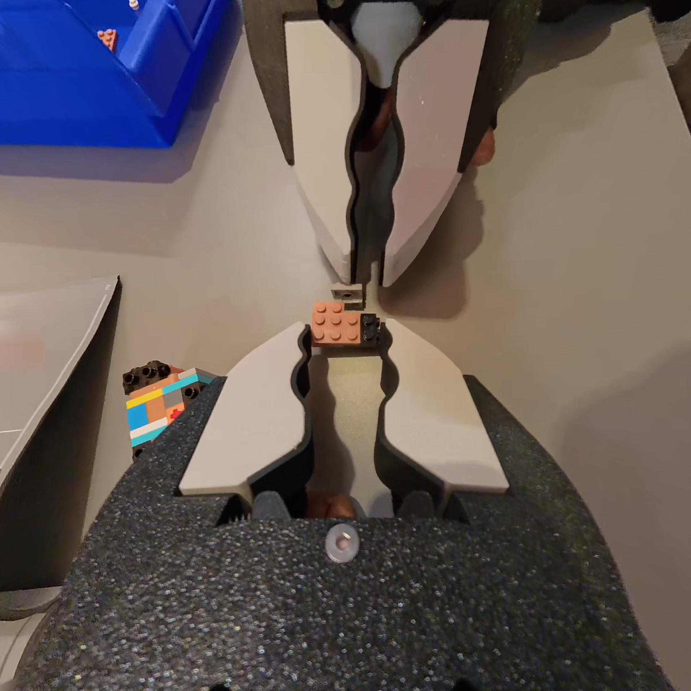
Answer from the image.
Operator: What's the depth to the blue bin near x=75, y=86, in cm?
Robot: 17.0
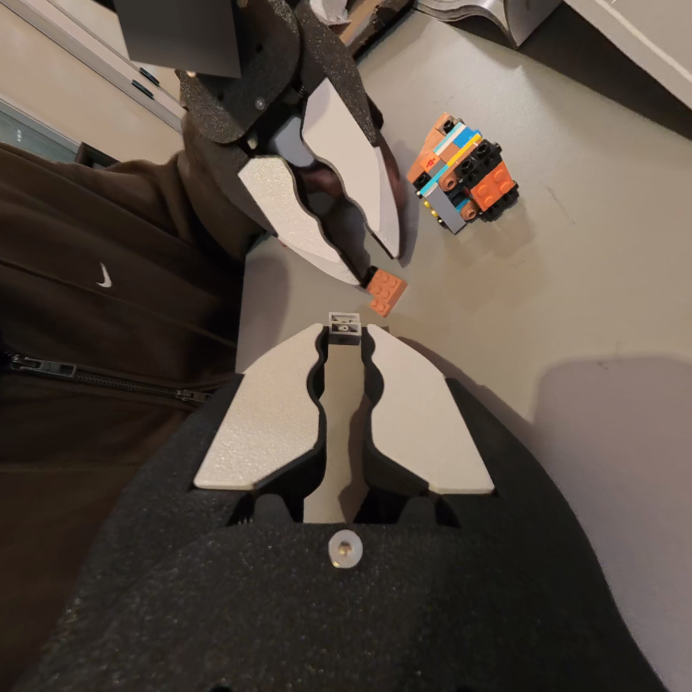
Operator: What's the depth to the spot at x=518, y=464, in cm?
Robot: 6.9
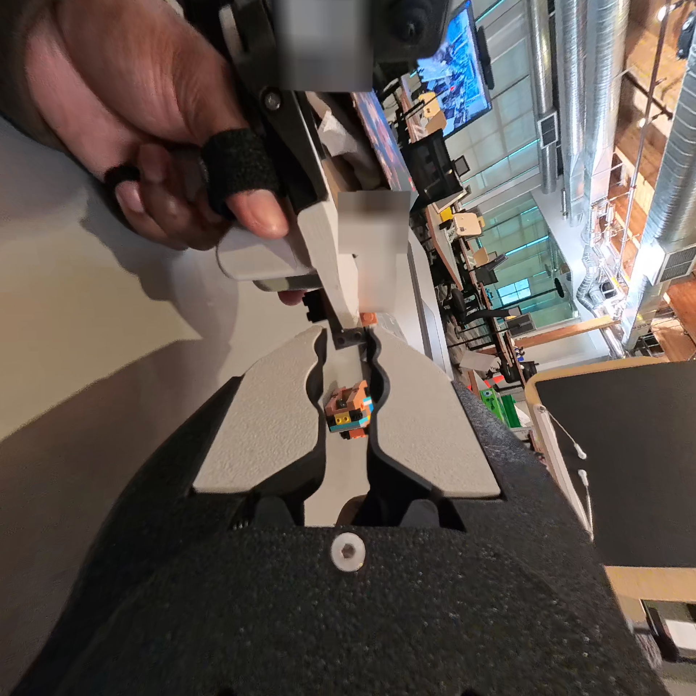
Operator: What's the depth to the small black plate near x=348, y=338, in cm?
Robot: 14.7
